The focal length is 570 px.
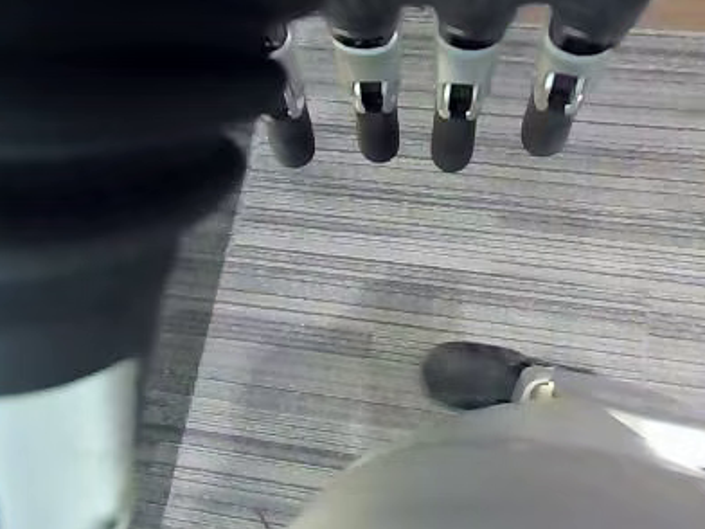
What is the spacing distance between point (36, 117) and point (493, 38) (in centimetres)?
9.8

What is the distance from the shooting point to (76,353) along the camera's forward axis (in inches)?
2.87

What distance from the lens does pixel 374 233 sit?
62.7cm

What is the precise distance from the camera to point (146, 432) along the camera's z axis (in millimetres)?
642

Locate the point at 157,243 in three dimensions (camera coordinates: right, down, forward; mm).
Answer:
(-22, -2, 67)

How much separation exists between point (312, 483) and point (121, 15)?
1.972 feet

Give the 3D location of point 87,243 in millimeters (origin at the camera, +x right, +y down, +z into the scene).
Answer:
(-27, -2, 61)

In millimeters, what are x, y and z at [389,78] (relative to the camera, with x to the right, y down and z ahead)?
(10, -51, 154)

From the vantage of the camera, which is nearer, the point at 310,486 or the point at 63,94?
the point at 63,94

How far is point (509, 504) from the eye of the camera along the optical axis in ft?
0.45

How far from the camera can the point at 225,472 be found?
61.8cm

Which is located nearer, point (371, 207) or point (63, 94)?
point (63, 94)

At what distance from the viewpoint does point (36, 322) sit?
6.5 cm

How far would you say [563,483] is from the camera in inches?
5.89

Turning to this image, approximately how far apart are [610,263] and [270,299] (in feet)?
1.21

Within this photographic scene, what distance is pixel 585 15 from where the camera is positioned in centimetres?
9.9

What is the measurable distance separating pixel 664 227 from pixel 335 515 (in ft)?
1.83

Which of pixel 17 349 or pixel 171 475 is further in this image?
pixel 171 475

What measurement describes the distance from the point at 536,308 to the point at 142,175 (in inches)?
22.53

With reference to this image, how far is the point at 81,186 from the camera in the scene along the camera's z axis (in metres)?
0.06

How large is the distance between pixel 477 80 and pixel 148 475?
0.60 m
